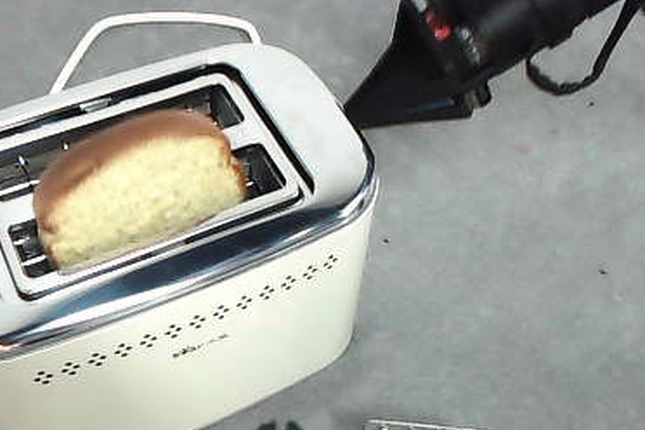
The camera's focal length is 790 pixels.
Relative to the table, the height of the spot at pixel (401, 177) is 0mm.
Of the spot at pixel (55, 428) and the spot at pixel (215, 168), the spot at pixel (55, 428) is lower.
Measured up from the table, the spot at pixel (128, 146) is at 217mm.
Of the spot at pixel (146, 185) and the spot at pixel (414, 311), the spot at pixel (146, 185) is higher.
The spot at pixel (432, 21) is 142mm above the table.
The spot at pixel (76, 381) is 139mm above the table.
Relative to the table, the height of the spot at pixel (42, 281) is 187mm.
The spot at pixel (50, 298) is 186mm above the table.
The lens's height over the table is 491mm.
